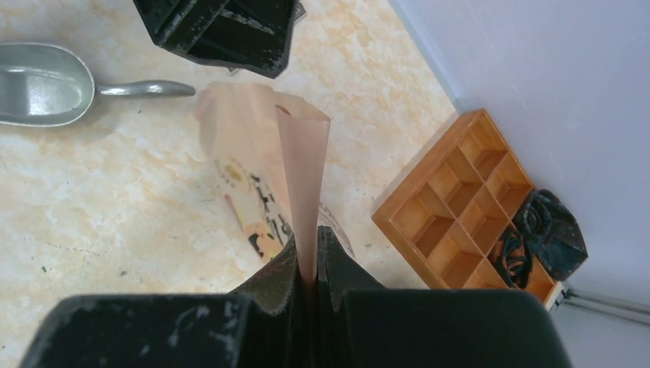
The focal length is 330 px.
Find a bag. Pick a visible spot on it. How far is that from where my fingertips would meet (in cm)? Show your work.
Where the fingertips would meet: pixel (316, 232), depth ≈ 14.9 cm
Bag: pixel (545, 221), depth ≈ 57.2 cm
Forward = object depth - fingertip depth = 57.2 - 14.9 = 42.3 cm
Right of the fingertips ≈ 38.7 cm
Down from the fingertips ≈ 4.2 cm
Distance = √(forward² + right² + down²) = √(42.3² + 38.7² + 4.2²) = 57.5 cm
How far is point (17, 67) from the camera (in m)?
0.336
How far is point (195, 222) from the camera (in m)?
0.400
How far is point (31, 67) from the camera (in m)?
0.341
